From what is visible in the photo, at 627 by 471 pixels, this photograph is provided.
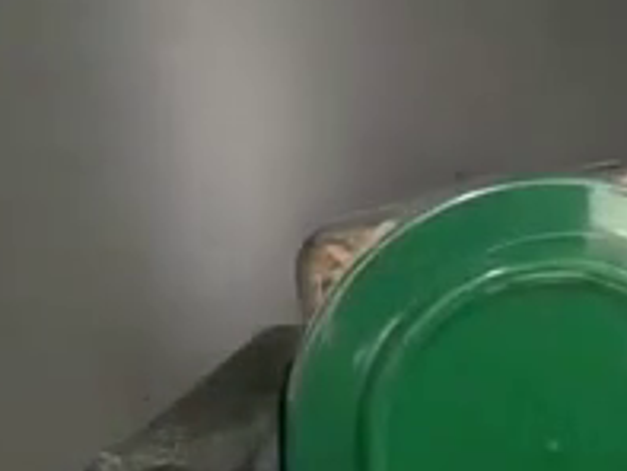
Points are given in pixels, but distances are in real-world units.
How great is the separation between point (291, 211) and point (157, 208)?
26 mm

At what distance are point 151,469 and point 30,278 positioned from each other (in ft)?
0.463

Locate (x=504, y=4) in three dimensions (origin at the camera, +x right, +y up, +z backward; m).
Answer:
(0.039, 0.046, -0.205)

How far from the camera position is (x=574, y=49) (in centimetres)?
20.4

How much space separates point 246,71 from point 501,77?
5.0 centimetres

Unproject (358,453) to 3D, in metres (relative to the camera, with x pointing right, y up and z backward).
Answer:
(0.004, -0.018, -0.085)

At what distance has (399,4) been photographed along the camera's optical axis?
0.678ft

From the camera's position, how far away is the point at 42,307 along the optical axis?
0.690 feet

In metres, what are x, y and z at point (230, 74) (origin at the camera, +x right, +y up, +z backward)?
(-0.015, 0.032, -0.209)

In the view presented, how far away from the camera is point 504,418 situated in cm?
8.4

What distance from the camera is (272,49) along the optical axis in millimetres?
208

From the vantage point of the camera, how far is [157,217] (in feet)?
0.686

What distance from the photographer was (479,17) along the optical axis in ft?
0.674

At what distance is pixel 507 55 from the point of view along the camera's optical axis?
0.672 ft

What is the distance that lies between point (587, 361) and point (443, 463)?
0.014m

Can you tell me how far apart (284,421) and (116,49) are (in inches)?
5.43

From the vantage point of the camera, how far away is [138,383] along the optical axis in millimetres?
209
